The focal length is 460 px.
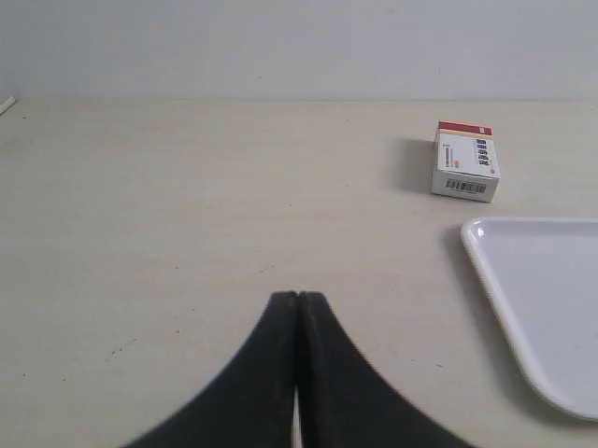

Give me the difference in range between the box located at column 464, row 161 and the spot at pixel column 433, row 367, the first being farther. 16.0 cm
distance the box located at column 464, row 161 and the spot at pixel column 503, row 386 23.8 cm
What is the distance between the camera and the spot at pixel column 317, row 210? 45.3 cm
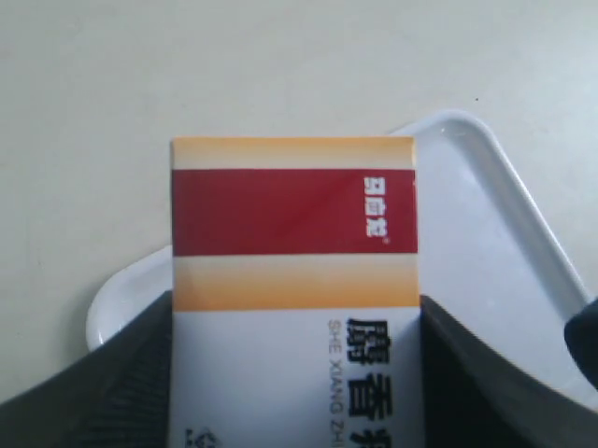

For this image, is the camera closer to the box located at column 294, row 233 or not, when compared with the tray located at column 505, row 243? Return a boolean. true
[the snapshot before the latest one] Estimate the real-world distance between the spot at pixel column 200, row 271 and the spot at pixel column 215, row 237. 4.3 cm
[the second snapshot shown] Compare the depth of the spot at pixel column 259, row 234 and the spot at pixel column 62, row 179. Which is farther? the spot at pixel column 62, row 179
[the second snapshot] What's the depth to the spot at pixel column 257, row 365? 10.0 cm
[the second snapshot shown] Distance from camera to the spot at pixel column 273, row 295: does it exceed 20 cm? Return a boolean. false
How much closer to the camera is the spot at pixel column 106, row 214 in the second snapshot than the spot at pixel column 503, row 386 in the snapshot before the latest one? 4.7 cm
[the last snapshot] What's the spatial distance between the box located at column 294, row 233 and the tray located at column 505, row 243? 22.3 cm
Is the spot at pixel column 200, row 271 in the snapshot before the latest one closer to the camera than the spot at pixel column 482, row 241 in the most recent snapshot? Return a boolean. false
